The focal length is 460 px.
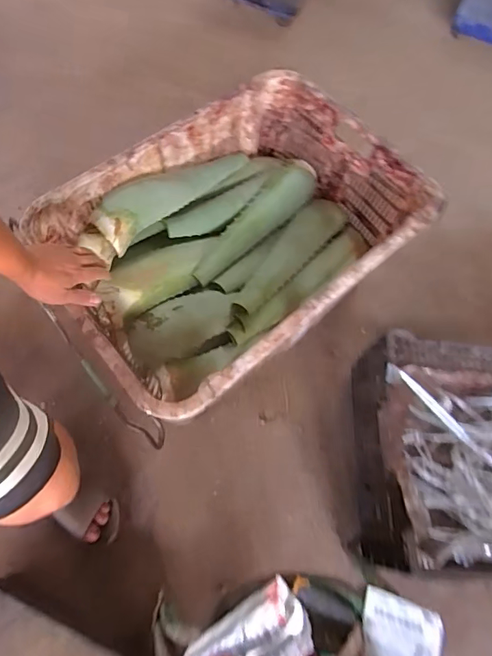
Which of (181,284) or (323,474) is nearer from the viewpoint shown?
(181,284)

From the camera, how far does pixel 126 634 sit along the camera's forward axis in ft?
2.830

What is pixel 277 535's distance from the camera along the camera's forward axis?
97.8cm

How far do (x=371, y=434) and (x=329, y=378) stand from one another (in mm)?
145

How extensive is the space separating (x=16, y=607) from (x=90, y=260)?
2.013 ft

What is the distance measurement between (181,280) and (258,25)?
4.107 feet

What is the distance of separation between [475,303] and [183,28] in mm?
1307

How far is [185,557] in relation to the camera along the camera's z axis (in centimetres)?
93.2

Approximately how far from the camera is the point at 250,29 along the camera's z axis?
1.542 m

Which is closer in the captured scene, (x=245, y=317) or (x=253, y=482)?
(x=245, y=317)

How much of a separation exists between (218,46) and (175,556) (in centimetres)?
152.8

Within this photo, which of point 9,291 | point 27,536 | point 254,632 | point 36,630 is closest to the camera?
point 254,632

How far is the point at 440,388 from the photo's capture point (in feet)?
3.561

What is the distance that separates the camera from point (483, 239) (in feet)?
4.217

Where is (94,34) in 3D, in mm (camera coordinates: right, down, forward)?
(-520, -1011, 1418)

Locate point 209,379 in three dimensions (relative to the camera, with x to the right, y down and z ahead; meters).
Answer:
(-0.058, 0.074, 0.701)

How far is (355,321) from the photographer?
1151mm

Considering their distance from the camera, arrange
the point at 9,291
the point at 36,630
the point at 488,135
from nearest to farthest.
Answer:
the point at 36,630 < the point at 9,291 < the point at 488,135

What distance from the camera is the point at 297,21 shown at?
1587 millimetres

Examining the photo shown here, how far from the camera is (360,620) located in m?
0.631

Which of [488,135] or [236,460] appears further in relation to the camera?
[488,135]

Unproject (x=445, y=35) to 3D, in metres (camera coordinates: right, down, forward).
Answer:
(0.772, -1.139, 1.718)

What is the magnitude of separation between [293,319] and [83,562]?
2.095ft
